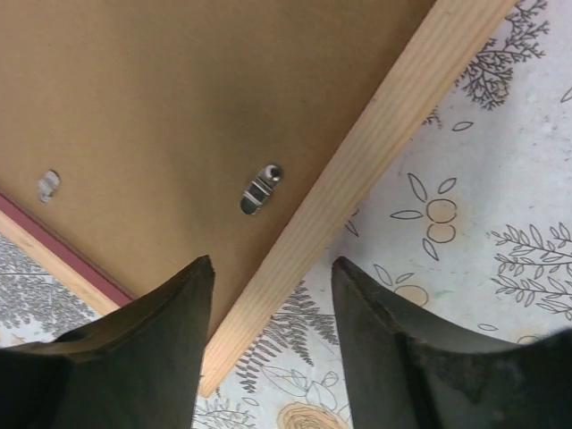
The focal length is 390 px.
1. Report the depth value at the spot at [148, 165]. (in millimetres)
Maybe 162 mm.
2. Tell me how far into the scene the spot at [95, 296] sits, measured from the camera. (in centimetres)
Its depth is about 18.6 cm.
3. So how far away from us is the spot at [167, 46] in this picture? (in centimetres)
Looks like 14.3 cm.
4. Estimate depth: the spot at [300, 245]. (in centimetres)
Depth: 14.2 cm.
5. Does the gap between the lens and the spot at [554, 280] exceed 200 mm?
no
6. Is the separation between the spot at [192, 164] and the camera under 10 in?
yes
